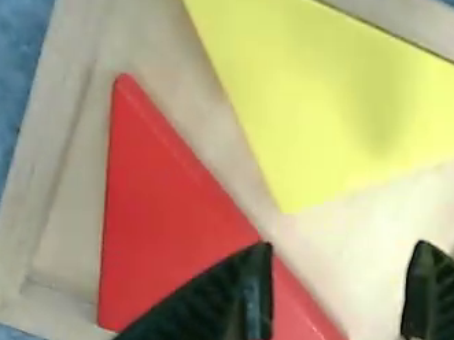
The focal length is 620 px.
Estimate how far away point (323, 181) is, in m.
0.142
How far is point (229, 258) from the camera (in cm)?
11.4
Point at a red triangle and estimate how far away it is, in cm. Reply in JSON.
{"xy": [165, 214], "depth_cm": 14.7}
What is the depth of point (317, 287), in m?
0.165
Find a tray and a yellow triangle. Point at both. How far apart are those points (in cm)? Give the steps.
Tray: pixel (63, 92), depth ≈ 13.7 cm
Yellow triangle: pixel (331, 92), depth ≈ 13.4 cm
Gap in the image plane ≈ 5.9 cm
Depth gap = 13.7 - 13.4 = 0.3 cm
Straight-line distance = sqrt(gap in the image plane^2 + depth gap^2) = sqrt(5.9^2 + 0.3^2) = 5.9 cm
